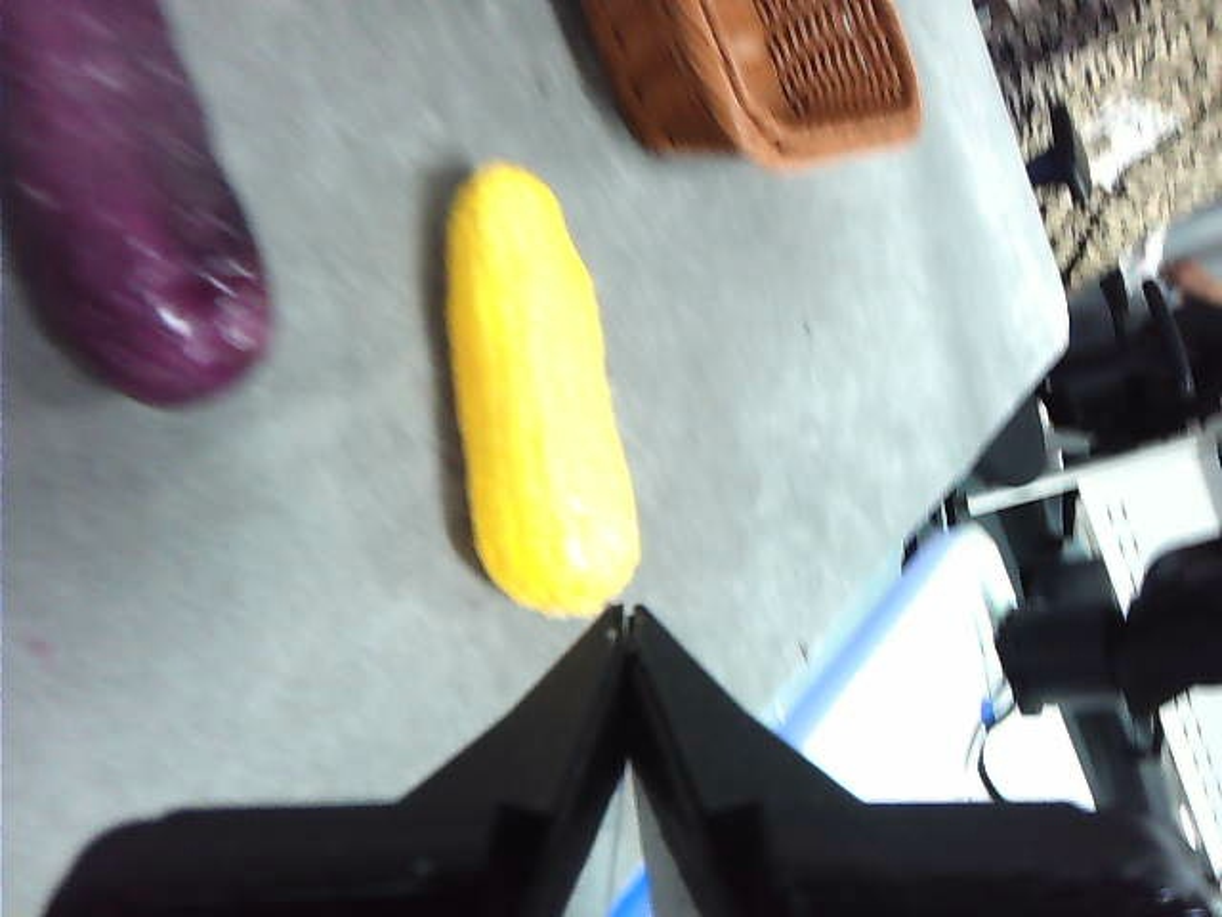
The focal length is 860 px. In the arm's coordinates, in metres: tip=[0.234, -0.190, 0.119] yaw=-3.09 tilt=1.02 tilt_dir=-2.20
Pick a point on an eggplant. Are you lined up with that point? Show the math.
Eggplant: at (134, 243)
Spot straight below the gripper: (299, 694)
Offset right in the picture ≈ -0.059 m
Offset up in the picture ≈ 0.080 m
Picture right, in the arm's axes = (cos(yaw), sin(yaw)) = (cos(-3.09), sin(-3.09)) = (-0.999, -0.052)
Picture up, in the arm's axes = (-sin(yaw), cos(yaw)) = (0.052, -0.999)
Move = offset right × picture right + offset up × picture up = -0.059 × (-0.999, -0.052) + 0.080 × (0.052, -0.999) = (0.063, -0.077) m
New position = tip + move = (0.234, -0.190) + (0.063, -0.077) = (0.297, -0.267) m
Length of the move = √(0.063² + (-0.077)²) = 0.099 m
Lined up (within 0.02 m)? 0.099 ≥ 0.02, so no
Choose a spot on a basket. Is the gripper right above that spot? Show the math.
Basket: at (787, 85)
Spot straight below the gripper: (299, 694)
Offset right in the picture ≈ 0.217 m
Offset up in the picture ≈ 0.321 m
Picture right, in the arm's axes = (cos(yaw), sin(yaw)) = (cos(-3.09), sin(-3.09)) = (-0.999, -0.052)
Picture up, in the arm's axes = (-sin(yaw), cos(yaw)) = (0.052, -0.999)
Move = offset right × picture right + offset up × picture up = 0.217 × (-0.999, -0.052) + 0.321 × (0.052, -0.999) = (-0.200, -0.332) m
New position = tip + move = (0.234, -0.190) + (-0.200, -0.332) = (0.034, -0.522) m
Length of the move = √((-0.200)² + (-0.332)²) = 0.388 m
Lined up (within 0.02 m)? 0.388 ≥ 0.02, so no
